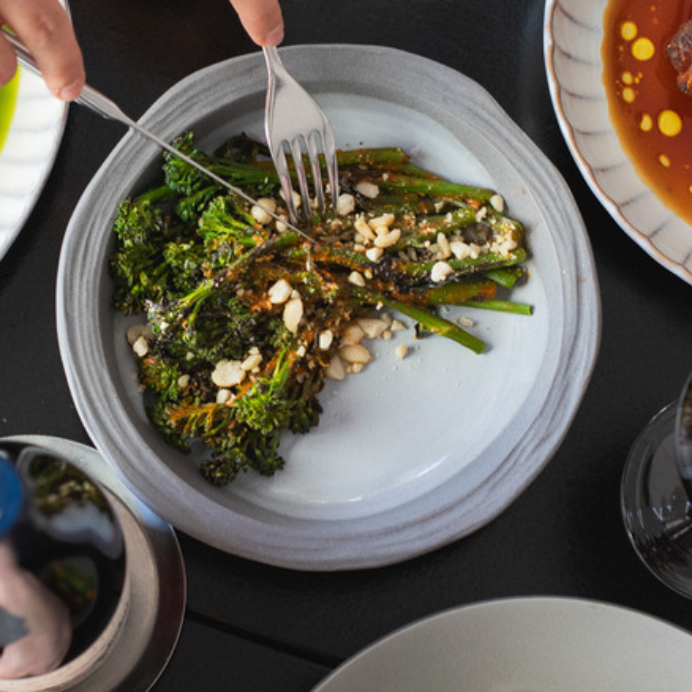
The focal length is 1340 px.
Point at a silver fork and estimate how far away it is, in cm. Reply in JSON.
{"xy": [299, 138], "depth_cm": 66.1}
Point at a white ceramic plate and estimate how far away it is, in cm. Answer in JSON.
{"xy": [389, 411], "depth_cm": 67.7}
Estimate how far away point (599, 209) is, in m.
0.691
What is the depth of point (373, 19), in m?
0.712
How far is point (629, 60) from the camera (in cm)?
71.0
